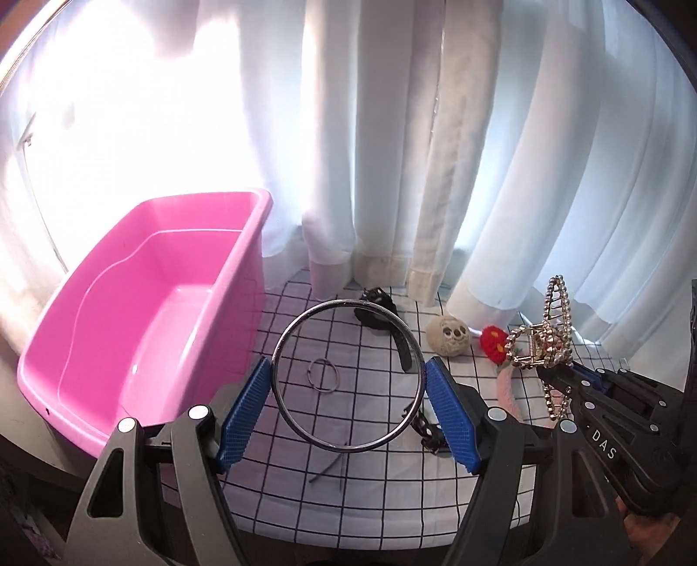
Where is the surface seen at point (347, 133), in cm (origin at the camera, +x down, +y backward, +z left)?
(-19.4, -29.0, 0.1)

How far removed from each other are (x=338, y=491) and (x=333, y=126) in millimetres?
423

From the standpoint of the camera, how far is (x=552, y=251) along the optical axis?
356 millimetres

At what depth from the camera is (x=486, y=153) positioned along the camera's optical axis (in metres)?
0.31

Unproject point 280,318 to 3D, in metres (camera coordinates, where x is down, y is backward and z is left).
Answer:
(0.045, -0.417, 0.109)

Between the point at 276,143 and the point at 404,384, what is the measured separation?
0.37m

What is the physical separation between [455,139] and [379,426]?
367 millimetres

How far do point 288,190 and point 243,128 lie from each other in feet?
0.38

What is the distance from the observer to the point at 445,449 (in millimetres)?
287

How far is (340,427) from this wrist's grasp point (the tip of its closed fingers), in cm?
22.2

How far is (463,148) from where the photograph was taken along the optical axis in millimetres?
268

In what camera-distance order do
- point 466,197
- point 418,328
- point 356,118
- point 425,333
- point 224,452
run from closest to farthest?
point 224,452 < point 356,118 < point 466,197 < point 425,333 < point 418,328

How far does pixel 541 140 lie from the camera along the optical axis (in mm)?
217

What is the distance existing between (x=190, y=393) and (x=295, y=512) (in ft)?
0.67

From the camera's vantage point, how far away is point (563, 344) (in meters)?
0.13

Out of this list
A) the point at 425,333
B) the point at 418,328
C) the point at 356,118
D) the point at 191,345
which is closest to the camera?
the point at 191,345

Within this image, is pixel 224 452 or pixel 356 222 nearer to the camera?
pixel 224 452

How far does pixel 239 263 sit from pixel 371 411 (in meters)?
0.24

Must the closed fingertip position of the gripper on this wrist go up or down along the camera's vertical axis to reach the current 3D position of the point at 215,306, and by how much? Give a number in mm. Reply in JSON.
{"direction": "up", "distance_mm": 23}

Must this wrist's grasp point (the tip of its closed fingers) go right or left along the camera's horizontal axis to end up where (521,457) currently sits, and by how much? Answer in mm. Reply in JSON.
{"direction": "right", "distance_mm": 47}

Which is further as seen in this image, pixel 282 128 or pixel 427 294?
pixel 427 294

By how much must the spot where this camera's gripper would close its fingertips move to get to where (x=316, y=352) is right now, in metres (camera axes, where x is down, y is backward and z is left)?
(0.055, -0.250, 0.046)

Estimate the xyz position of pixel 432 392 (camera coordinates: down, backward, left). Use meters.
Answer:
(0.042, -0.103, -0.035)

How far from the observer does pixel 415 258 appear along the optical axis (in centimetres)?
40.3

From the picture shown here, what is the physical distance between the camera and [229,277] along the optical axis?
20.9 cm

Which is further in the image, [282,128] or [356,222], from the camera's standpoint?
[356,222]

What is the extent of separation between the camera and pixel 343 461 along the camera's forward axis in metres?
0.27
